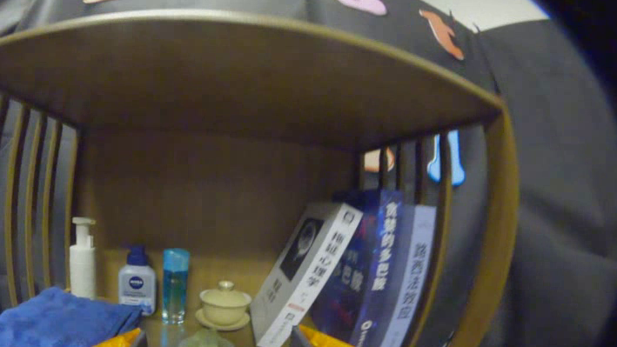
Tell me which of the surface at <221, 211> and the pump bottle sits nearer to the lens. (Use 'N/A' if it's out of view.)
the pump bottle
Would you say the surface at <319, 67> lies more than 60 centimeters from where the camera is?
no
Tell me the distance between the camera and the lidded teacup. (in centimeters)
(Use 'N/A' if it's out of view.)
approximately 34.9 centimeters
